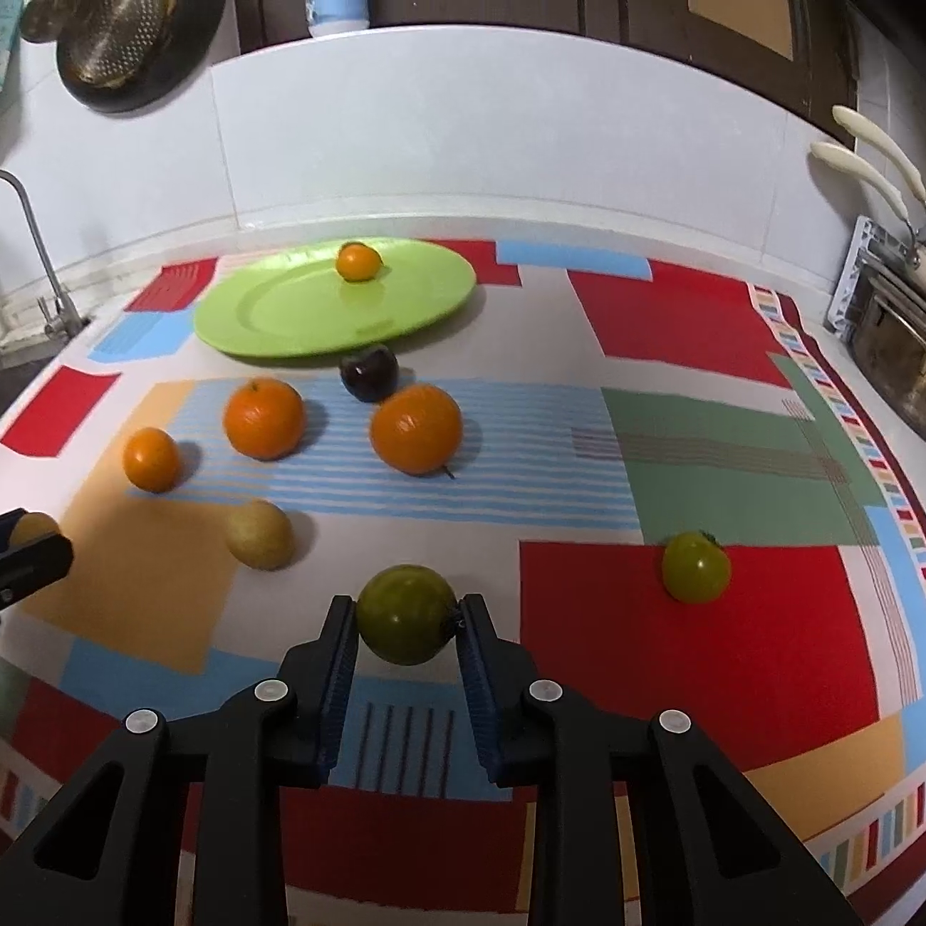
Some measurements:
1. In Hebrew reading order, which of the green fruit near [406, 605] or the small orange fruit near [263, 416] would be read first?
the green fruit
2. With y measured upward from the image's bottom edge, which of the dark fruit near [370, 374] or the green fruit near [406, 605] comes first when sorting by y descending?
the dark fruit
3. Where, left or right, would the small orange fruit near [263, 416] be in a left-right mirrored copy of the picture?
right
